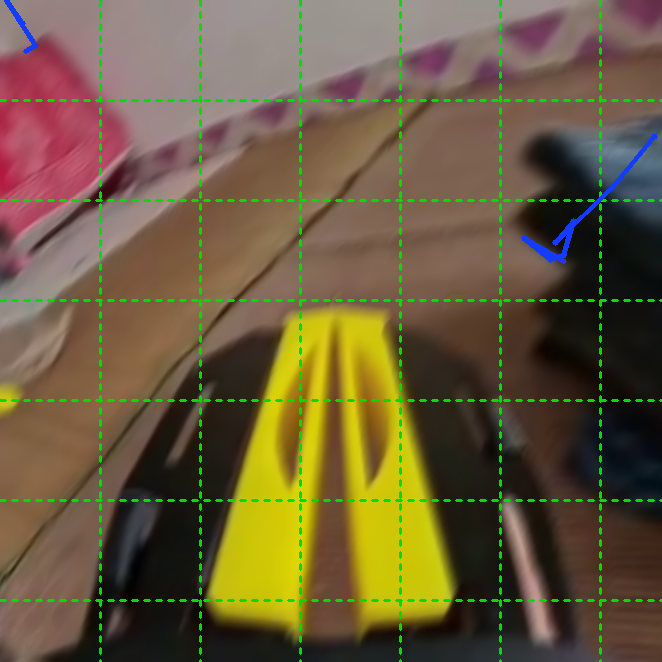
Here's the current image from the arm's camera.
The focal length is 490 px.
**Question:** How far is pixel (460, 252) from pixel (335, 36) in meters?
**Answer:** 2.01 metres

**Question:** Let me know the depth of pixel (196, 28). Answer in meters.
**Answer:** 2.61 metres

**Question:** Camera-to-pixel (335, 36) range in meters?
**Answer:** 2.30 metres

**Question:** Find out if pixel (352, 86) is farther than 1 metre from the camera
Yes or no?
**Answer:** yes

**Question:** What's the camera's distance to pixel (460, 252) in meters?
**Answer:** 0.87 metres

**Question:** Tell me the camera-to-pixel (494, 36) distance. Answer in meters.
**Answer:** 1.91 metres

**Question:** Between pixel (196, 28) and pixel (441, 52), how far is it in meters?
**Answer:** 1.54 metres

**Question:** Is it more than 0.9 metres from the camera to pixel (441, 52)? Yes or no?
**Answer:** yes

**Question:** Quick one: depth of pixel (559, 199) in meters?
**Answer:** 0.41 metres

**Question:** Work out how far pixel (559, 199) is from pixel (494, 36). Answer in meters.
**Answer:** 2.00 metres

